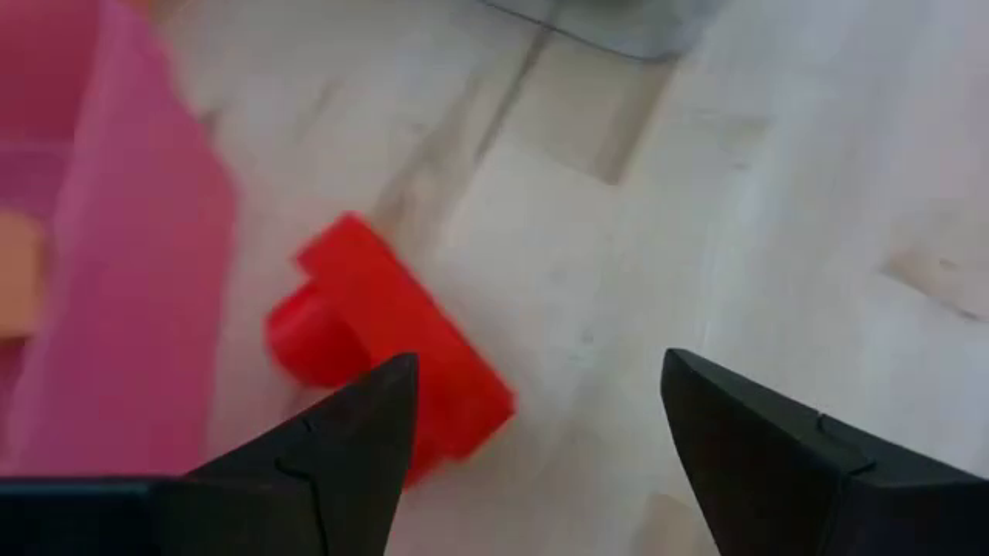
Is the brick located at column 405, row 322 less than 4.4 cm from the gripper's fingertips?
Yes.
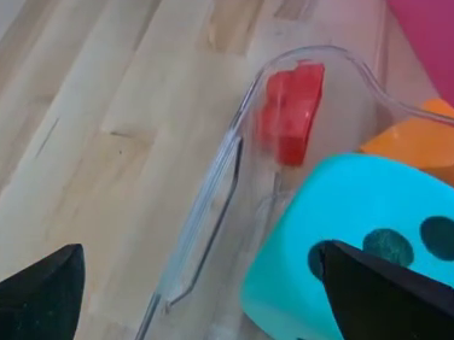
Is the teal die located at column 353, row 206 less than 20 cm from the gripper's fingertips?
Yes.
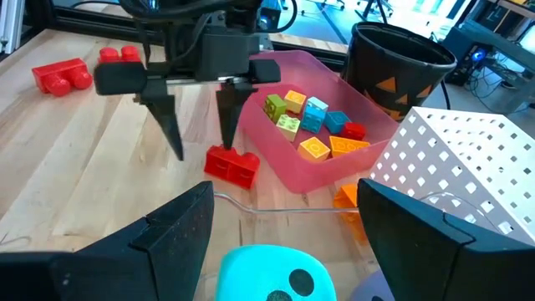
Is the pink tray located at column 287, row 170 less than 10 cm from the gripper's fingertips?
No.
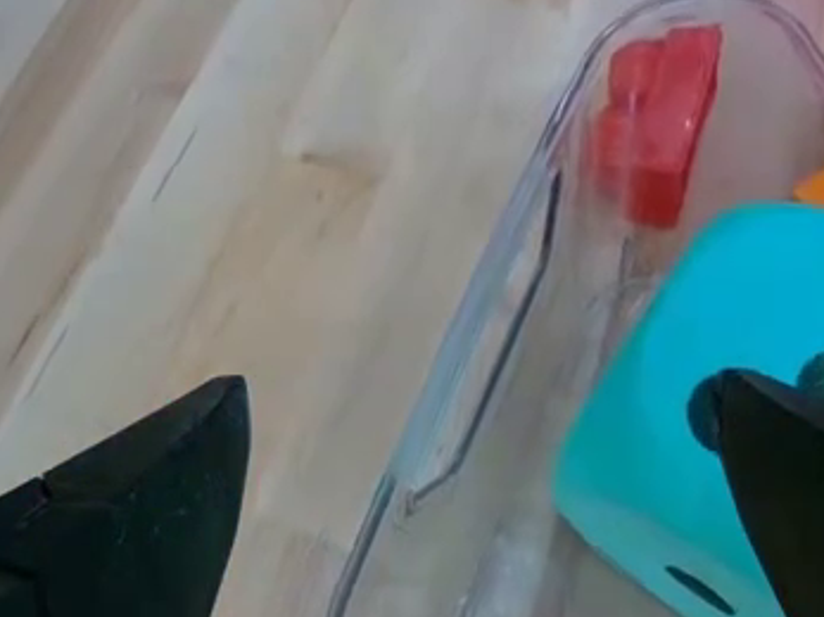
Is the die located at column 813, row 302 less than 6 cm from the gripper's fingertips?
No.
